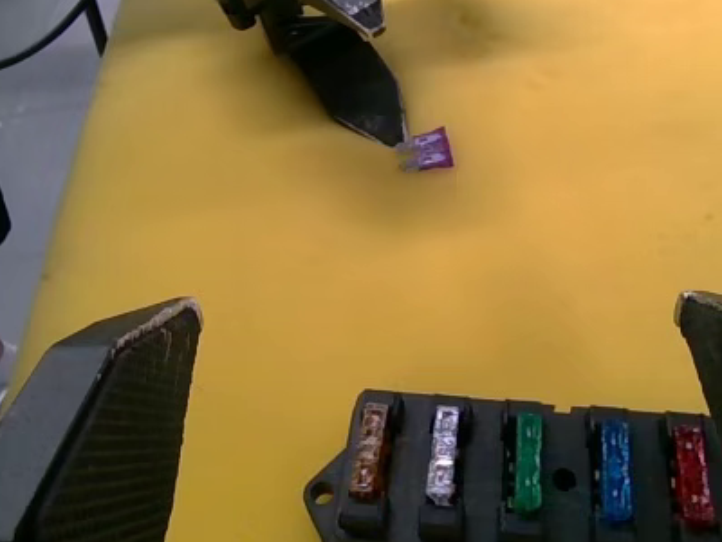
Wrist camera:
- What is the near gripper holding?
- Nothing, its fingers are open.
- What's the camera depth reading for the spot at [320, 461]?
- Around 0.186 metres
- What depth does the camera see the spot at [109, 429] at?
- Around 0.071 metres
- What's the distance from my viewpoint to the black fuse box at [558, 535]?
- Around 0.141 metres
- From the camera's point of view, is the spot at [42, 470] or the spot at [484, 199] farther away?
- The spot at [484, 199]
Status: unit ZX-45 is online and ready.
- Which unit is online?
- ZX-45
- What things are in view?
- A yellow work surface, a black holder with colourful fuses, a loose purple fuse, and black gripper fingers.
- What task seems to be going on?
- A robot seems to be handling fuses, perhaps to insert them into a fuse holder.
